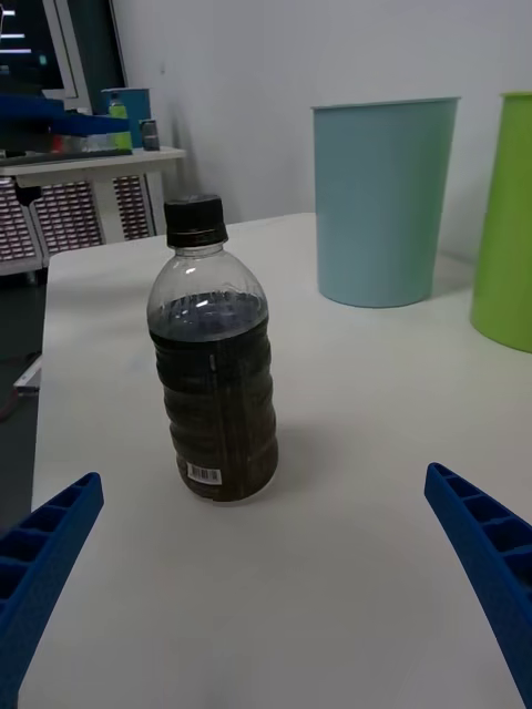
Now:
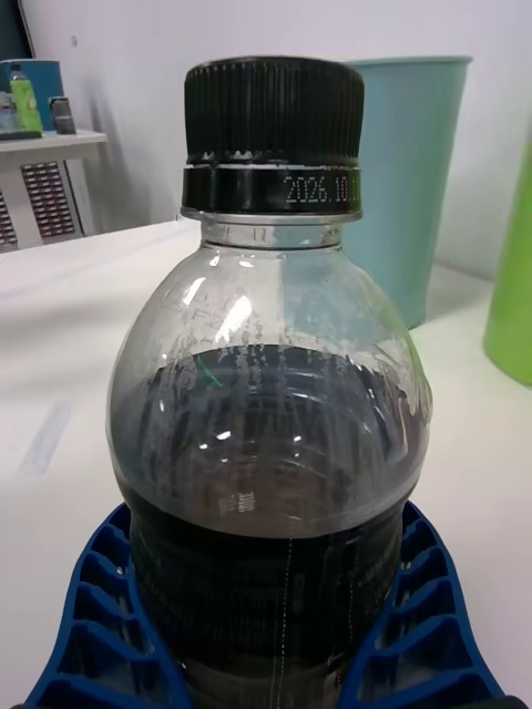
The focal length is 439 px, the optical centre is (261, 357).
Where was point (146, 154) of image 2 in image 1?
[218, 168]
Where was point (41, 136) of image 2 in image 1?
[131, 153]
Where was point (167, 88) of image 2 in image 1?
[240, 111]
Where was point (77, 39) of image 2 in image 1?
[164, 68]
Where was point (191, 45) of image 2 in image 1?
[261, 76]
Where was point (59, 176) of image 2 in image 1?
[139, 187]
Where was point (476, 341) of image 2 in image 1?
[466, 314]
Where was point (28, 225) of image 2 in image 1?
[115, 228]
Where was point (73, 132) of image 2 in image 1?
[157, 149]
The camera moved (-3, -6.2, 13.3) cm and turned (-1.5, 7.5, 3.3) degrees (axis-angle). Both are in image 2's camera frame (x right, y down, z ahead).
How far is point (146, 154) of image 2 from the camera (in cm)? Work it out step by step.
Same point in image 1: (218, 168)
Lens distortion: small
Without the rotation = (218, 168) rotated by (1.5, -7.5, -3.3) degrees = (146, 154)
Shift in x = 146 - 146 = 0 px, too small to triangulate
Estimated depth ≈ 146.9 cm
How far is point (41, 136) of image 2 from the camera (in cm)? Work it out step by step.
Same point in image 1: (131, 153)
Lens distortion: small
Without the rotation = (131, 153) rotated by (1.5, -7.5, -3.3) degrees = (50, 138)
Shift in x = 50 - 41 = 9 px, too small to triangulate
Estimated depth ≈ 132.2 cm
